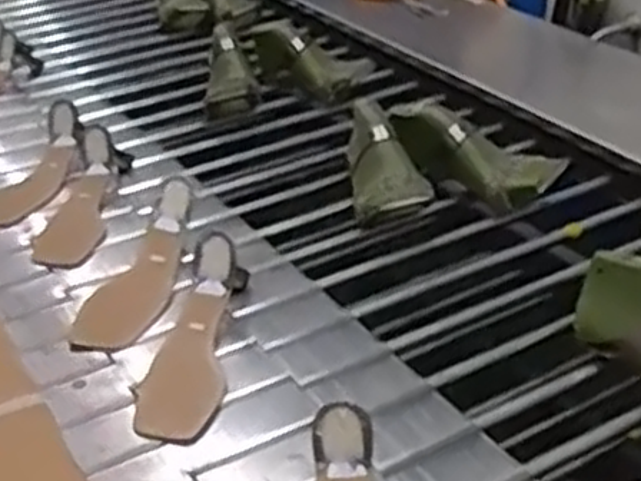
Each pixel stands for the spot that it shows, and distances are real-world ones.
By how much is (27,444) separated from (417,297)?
42.6 cm

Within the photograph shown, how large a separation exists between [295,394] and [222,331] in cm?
11.6

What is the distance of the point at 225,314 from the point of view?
0.96m

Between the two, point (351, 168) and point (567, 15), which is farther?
point (567, 15)

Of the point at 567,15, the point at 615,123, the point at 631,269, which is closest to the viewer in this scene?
the point at 631,269

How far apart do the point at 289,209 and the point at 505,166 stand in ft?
0.81

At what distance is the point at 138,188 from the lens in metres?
1.21

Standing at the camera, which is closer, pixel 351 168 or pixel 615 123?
pixel 351 168

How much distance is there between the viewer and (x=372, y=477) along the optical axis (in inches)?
29.90

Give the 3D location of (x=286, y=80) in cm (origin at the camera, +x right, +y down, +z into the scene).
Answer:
(-5.0, -23.5, 145.2)

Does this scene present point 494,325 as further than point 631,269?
Yes

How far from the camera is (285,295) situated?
1017mm

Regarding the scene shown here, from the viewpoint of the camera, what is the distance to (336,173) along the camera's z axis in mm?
1199

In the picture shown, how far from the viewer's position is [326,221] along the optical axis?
1153 millimetres

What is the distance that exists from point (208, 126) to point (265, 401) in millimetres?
574

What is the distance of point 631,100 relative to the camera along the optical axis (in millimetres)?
1379

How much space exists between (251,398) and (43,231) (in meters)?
0.40

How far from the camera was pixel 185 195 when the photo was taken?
1.07 m

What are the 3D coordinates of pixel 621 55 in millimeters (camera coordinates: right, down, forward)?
(447, -276, 1484)

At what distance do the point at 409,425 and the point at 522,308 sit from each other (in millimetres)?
218

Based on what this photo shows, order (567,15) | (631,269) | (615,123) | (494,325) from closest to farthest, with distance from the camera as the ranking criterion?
(631,269) < (494,325) < (615,123) < (567,15)

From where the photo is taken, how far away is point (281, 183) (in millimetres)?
1173

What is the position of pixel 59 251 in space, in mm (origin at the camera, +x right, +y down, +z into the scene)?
(-284, 11, 1077)
